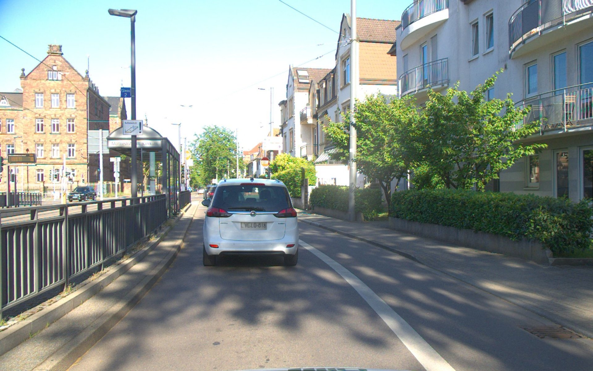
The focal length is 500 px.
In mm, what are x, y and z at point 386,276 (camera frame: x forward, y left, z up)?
(8594, -1462, -1543)

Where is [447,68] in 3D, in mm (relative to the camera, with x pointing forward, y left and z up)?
(21687, -6339, 4711)

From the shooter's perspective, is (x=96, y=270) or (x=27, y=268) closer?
(x=27, y=268)

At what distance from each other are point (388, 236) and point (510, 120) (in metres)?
4.56

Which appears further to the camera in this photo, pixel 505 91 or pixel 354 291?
pixel 505 91

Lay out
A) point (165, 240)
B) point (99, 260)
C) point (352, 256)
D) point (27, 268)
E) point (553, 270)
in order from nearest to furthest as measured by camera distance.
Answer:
point (27, 268) < point (99, 260) < point (553, 270) < point (352, 256) < point (165, 240)

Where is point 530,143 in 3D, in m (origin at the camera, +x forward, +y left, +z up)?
(16.19, -7.45, 1.21)

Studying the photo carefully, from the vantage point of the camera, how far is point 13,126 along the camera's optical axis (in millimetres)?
79850

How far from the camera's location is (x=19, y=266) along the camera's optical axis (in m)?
4.64

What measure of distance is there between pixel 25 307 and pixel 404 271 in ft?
20.4

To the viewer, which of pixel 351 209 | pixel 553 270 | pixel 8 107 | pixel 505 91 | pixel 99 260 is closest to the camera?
pixel 99 260

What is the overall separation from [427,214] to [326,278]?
21.1 feet

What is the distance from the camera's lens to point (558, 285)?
752 centimetres

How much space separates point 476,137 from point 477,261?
5485 mm

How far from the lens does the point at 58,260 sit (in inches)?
217

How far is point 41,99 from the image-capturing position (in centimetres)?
7939

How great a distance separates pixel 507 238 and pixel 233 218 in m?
5.82

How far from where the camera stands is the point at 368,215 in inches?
783

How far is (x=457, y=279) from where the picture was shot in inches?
330

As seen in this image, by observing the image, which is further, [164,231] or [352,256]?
[164,231]

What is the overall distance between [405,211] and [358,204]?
186 inches

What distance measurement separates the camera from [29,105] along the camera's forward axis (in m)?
78.7

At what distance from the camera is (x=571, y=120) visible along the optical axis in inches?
549
